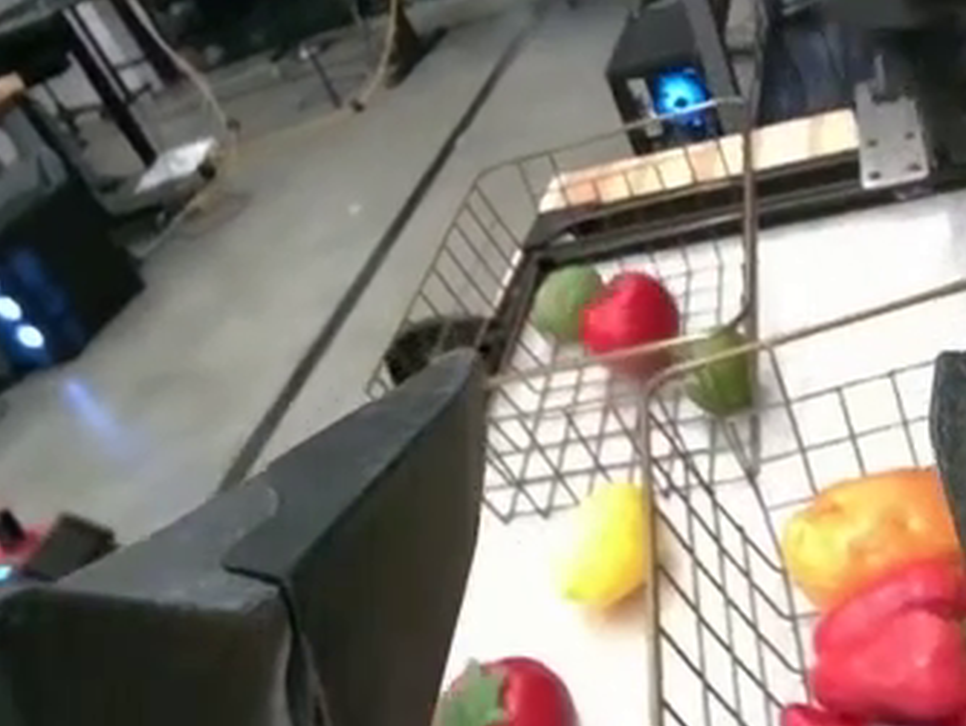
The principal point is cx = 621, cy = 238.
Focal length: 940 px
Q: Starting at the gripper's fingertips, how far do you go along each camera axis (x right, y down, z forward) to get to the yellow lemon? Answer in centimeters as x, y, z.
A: (-2.0, 14.1, 35.6)
